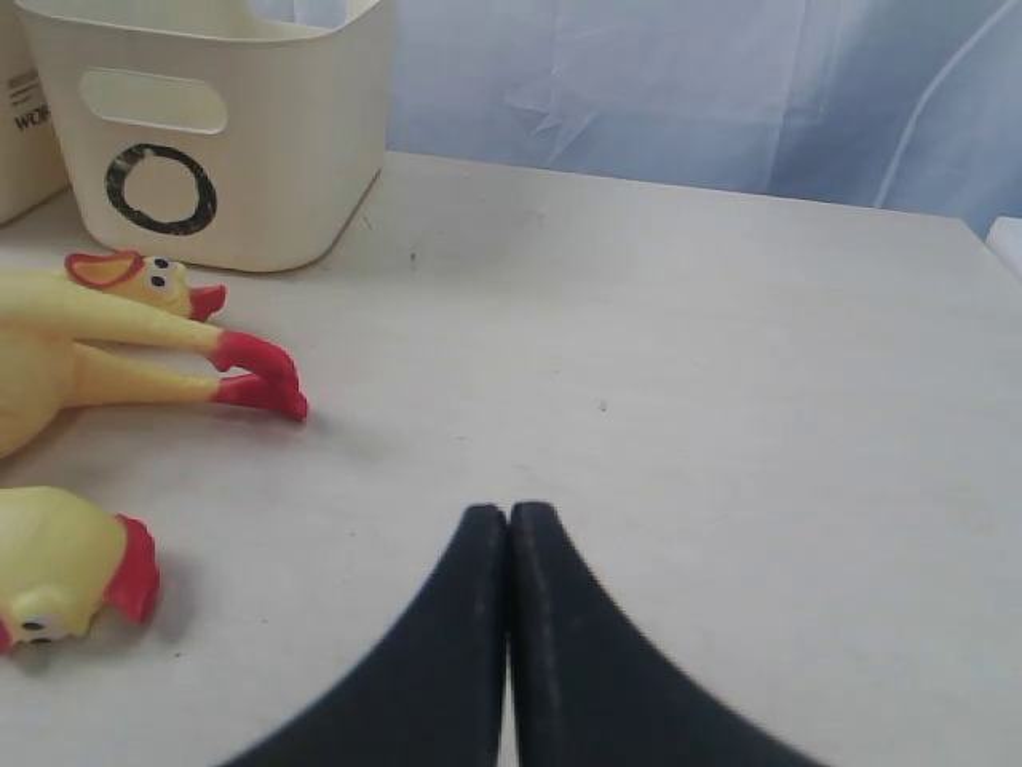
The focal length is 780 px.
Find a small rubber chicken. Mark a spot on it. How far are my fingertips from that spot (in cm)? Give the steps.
Where the fingertips would meet: at (504, 559), depth ≈ 12.0 cm
Small rubber chicken: at (72, 558), depth ≈ 27.3 cm
Forward = object depth - fingertip depth = 27.3 - 12.0 = 15.3 cm
Right of the fingertips ≈ -14.9 cm
Down from the fingertips ≈ 4.0 cm
Distance = sqrt(forward^2 + right^2 + down^2) = sqrt(15.3^2 + (-14.9)^2 + 4.0^2) = 21.7 cm
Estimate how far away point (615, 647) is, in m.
0.077
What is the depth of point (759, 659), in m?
0.304
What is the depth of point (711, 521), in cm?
35.9
